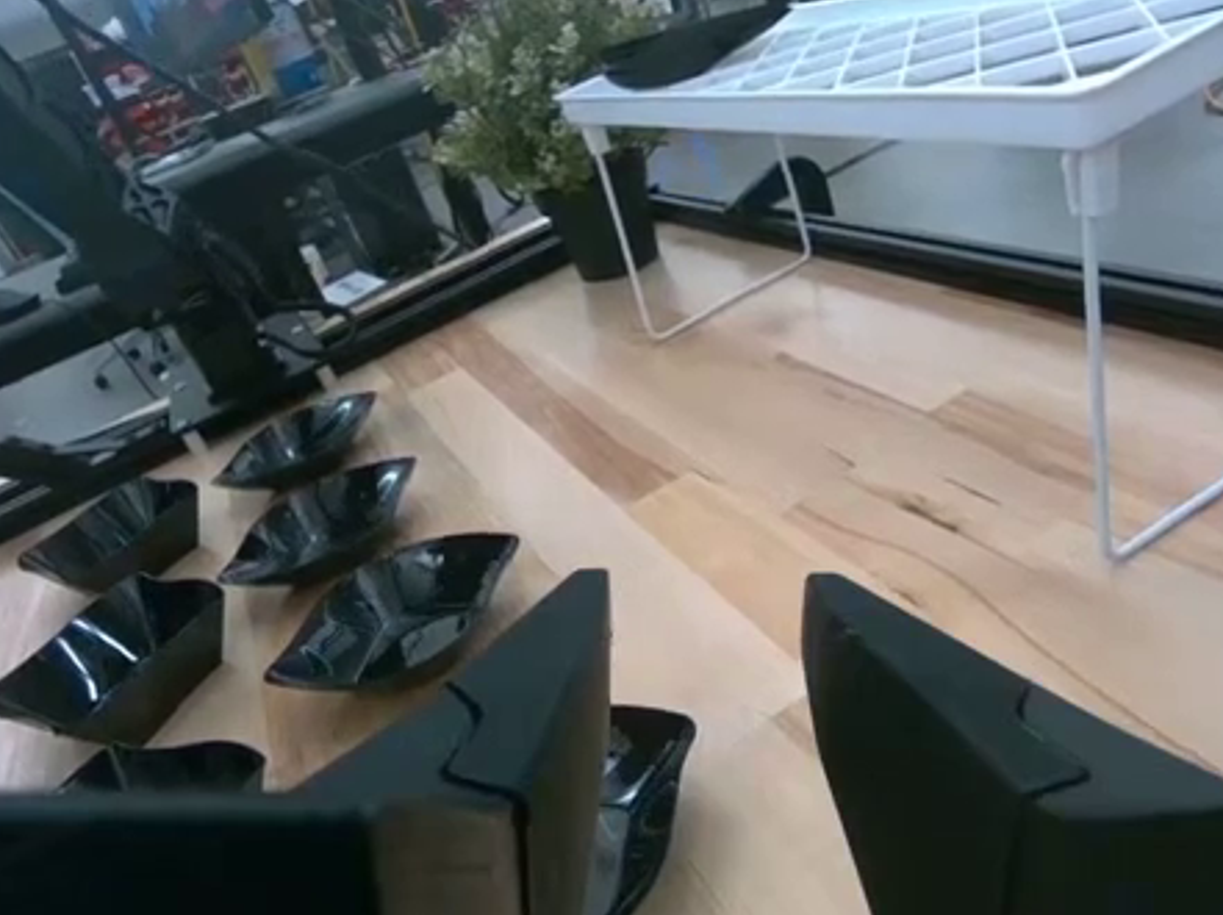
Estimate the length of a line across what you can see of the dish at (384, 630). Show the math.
True size ≈ 9.8 cm
Opposite edges: (268, 674), (500, 575)
Size in the image = √((500 - 268)² + (674 - 575)²) = 252 px
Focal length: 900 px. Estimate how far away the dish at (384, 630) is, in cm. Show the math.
Distance = focal length · true size / size in the image = 900 · 9.8 / 252 = 35.0 cm
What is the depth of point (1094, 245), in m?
0.238
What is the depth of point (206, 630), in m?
0.391
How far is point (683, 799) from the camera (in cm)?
26.6
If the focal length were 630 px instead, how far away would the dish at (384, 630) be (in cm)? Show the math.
Distance = focal length · true size / size in the image = 630 · 9.8 / 252 = 24.5 cm
